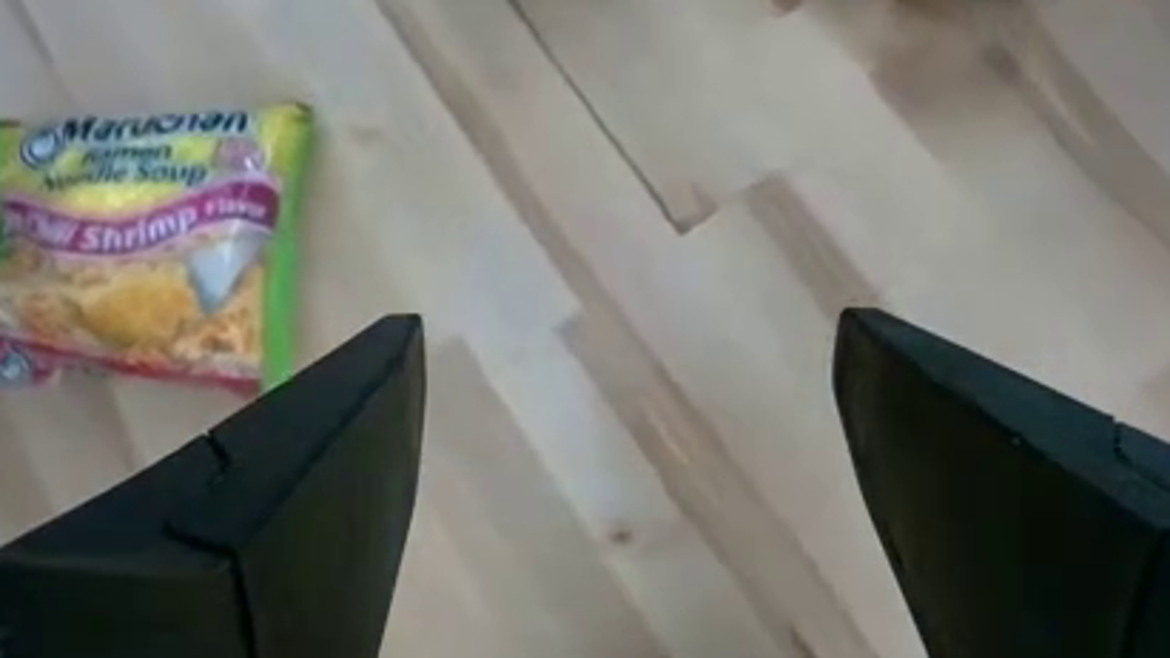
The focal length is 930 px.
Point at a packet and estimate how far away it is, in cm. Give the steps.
Position in the image: (132, 212)
Edges: (130, 374), (137, 118)
Size in the image = sqrt((137 - 130)**2 + (374 - 118)**2) = 256 px
Real size ~ 9.8 cm
Distance = focal length * real size / size in the image = 930 * 9.8 / 256 = 35.6 cm
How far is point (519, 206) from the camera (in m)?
0.351
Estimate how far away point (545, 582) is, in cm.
32.7
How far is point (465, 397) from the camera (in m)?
0.344
